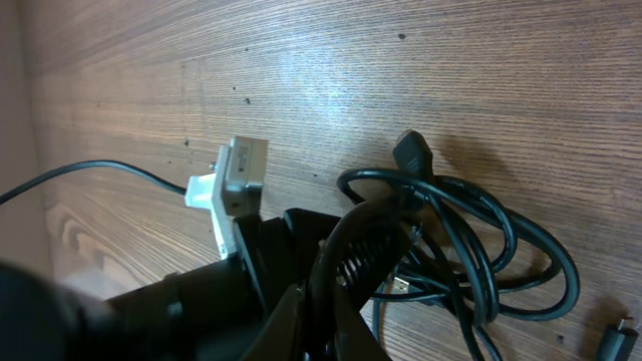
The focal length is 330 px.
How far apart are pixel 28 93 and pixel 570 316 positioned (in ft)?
3.373

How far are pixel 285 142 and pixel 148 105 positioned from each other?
25.0 centimetres

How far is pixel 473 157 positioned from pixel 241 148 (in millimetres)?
150

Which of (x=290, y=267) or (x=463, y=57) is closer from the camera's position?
(x=290, y=267)

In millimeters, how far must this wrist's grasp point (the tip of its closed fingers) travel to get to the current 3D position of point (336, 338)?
29

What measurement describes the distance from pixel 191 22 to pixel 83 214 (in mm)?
493

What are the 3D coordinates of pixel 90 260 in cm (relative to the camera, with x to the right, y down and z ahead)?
(-46.2, 16.4, 65.6)

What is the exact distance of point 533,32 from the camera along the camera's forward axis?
7.29 inches

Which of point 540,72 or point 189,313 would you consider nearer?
point 189,313

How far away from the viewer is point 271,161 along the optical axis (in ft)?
1.052

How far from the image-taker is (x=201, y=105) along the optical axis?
14.76 inches

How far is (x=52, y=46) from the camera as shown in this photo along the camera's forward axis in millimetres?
624

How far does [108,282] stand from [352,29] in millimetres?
644

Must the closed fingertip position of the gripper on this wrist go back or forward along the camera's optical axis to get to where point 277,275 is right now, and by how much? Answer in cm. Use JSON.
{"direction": "forward", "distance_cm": 5.5}

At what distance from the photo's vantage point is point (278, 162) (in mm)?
315

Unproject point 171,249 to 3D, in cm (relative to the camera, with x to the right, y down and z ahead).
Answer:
(-20.8, 9.8, 45.9)

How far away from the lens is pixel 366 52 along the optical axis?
247 millimetres

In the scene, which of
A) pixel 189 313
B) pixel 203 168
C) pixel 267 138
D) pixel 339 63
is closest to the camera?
pixel 189 313

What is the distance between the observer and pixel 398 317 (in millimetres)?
261

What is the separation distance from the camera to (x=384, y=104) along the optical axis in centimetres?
24.4

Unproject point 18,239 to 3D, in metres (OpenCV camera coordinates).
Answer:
(-0.718, 0.142, 0.773)

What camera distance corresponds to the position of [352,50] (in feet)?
0.831

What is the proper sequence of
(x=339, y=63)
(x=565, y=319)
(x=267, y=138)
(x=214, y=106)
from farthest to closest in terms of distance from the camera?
(x=214, y=106), (x=267, y=138), (x=339, y=63), (x=565, y=319)

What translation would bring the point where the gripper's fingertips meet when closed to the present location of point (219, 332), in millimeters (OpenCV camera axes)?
(-45, 35, 53)

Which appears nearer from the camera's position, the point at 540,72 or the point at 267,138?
the point at 540,72

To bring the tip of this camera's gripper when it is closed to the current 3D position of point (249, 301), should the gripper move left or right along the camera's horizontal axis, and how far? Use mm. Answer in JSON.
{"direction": "left", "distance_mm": 33}

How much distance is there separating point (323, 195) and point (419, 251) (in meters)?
0.097
